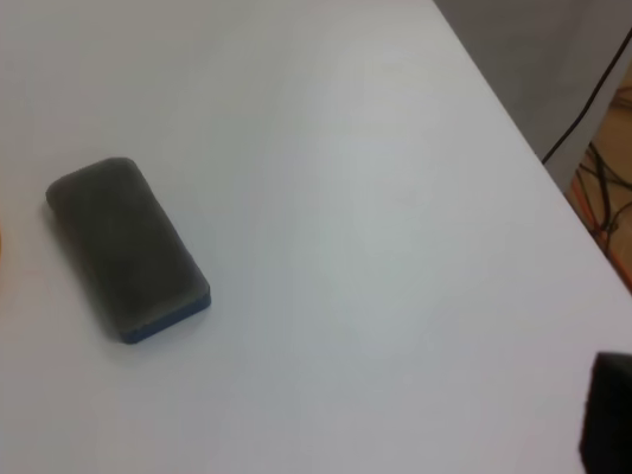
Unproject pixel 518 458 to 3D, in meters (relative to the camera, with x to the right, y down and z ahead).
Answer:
(0.092, 0.100, 0.329)

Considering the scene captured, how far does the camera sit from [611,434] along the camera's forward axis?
0.11m

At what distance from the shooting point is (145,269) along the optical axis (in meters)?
0.35

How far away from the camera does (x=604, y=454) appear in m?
0.11

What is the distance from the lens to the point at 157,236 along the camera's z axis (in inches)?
14.20

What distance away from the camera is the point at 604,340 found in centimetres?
36.2

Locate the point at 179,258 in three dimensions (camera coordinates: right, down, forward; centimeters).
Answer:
(-6.7, 1.1, 35.4)

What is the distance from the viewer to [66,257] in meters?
0.38

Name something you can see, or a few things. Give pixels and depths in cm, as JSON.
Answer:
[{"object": "grey-blue block", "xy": [127, 250], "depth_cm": 35.5}]

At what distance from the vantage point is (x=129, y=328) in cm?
33.5

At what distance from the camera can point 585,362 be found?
35.5 cm
